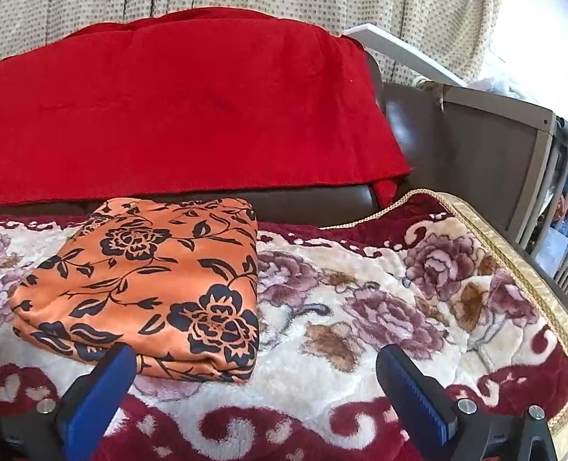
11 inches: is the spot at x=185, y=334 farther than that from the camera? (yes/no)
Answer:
No
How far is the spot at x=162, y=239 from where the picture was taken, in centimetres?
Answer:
~31.4 centimetres
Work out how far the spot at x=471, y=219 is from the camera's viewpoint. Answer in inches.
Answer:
~21.4 inches
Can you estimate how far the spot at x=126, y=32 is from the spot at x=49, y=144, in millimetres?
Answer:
~400 millimetres
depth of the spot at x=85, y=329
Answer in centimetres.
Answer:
~18.8 centimetres
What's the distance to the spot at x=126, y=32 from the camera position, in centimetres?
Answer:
~60.5 centimetres
